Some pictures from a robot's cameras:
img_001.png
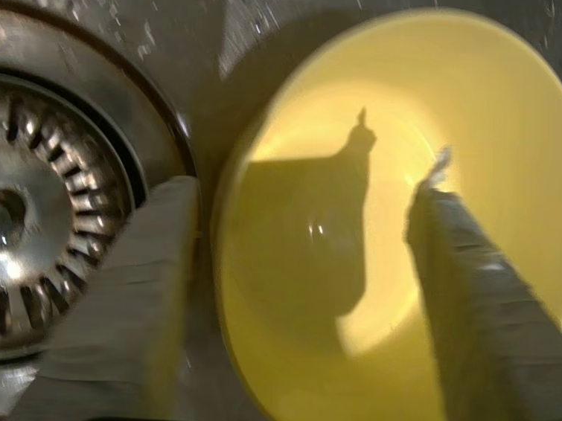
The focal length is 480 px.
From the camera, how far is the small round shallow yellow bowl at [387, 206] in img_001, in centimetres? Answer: Its depth is about 17.6 centimetres.
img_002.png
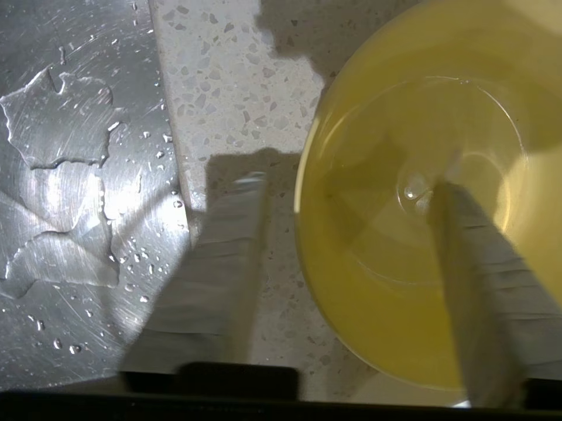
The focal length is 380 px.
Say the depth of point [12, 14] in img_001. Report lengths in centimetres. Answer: 13.4 centimetres or so.
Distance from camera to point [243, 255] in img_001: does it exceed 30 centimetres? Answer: No
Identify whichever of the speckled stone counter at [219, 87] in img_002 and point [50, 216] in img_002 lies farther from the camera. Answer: Point [50, 216] in img_002 is the more distant one.
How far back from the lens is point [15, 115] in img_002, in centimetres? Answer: It's 33.9 centimetres away.
